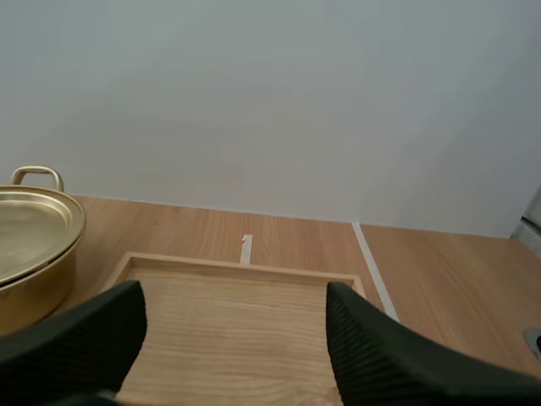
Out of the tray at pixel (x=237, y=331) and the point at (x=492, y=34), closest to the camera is the tray at pixel (x=237, y=331).
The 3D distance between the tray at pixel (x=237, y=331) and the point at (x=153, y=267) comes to 12.3 centimeters.
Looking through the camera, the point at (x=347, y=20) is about 37.5 centimeters away.
